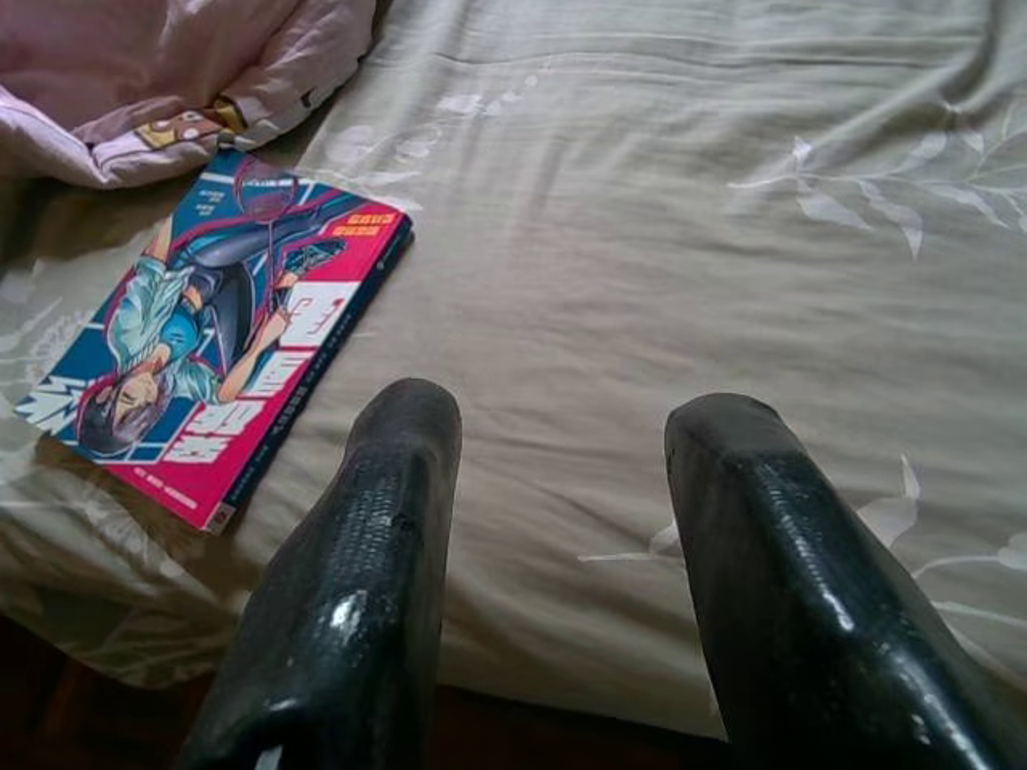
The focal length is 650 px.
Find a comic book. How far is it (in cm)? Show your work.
Location: (225, 345)
Edge pixels: (117, 476), (306, 180)
Span in pixels = √((306 − 117)² + (476 − 180)²) = 351 px
Actual span ≈ 20.2 cm
Depth = focal length × actual span / span in pixels = 650 × 20.2 / 351 = 37.4 cm
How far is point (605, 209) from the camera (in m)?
0.367
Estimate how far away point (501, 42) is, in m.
0.429
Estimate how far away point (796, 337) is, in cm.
31.8
